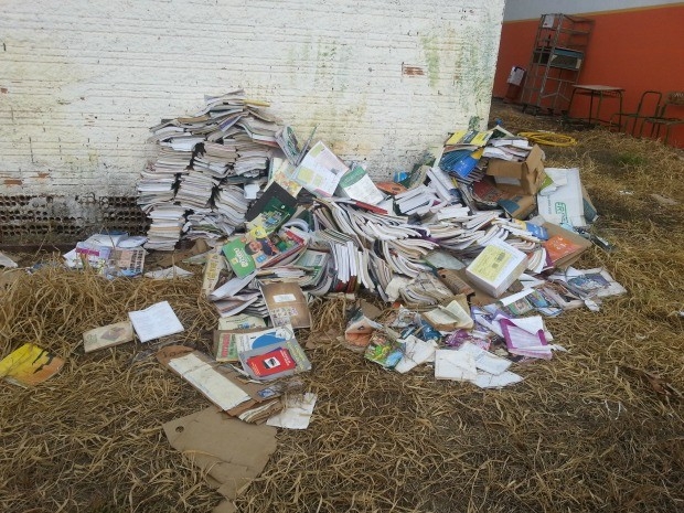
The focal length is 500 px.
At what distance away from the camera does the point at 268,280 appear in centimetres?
329

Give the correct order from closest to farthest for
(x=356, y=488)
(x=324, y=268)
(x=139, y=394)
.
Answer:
(x=356, y=488)
(x=139, y=394)
(x=324, y=268)

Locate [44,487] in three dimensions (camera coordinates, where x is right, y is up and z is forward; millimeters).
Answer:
(-1234, -957, 2068)

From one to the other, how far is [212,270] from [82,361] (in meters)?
1.00

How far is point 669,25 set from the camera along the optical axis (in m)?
7.45

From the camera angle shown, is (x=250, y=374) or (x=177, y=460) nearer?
(x=177, y=460)

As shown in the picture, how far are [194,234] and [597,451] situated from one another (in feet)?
10.5

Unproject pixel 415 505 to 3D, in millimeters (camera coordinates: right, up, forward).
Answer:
(307, -1042, 2082)

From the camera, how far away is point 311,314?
3.22m

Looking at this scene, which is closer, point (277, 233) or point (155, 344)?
point (155, 344)

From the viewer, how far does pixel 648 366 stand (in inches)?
115

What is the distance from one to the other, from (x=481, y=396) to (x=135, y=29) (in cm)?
366

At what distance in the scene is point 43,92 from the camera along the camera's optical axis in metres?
3.91

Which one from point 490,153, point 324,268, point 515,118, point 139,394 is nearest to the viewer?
point 139,394

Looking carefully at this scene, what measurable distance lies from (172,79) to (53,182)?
4.32ft

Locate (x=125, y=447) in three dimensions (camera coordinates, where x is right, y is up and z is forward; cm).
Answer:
(-98, -86, 226)

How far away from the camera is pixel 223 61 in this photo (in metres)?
4.10

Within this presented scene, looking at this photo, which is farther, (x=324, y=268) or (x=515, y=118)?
(x=515, y=118)

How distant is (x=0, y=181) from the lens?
13.3 feet

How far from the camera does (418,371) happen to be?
9.29ft

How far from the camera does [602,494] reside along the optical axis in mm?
2168

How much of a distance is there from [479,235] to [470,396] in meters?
1.57

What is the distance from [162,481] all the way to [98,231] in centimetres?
289
